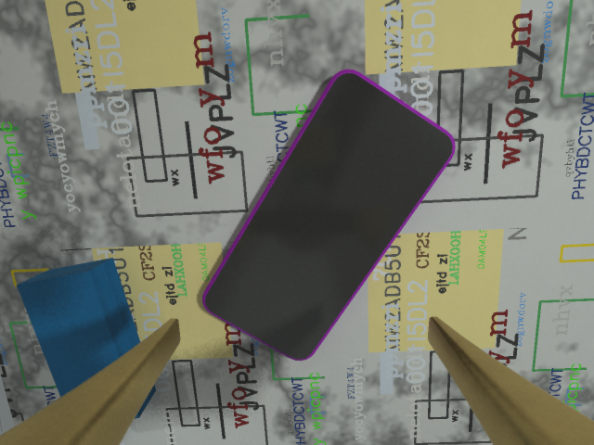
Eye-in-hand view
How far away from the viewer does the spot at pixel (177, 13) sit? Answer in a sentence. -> It's 16.0 cm away.
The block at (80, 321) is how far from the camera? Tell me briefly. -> About 17.2 cm from the camera.
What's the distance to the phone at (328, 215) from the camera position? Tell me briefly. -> Around 17.1 cm.
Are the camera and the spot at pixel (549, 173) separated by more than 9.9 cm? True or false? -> True.
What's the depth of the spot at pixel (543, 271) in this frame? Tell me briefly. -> Somewhere near 18.3 cm.
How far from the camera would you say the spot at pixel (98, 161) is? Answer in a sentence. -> The depth is 17.6 cm.
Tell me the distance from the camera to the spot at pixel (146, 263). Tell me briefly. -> Around 18.7 cm.
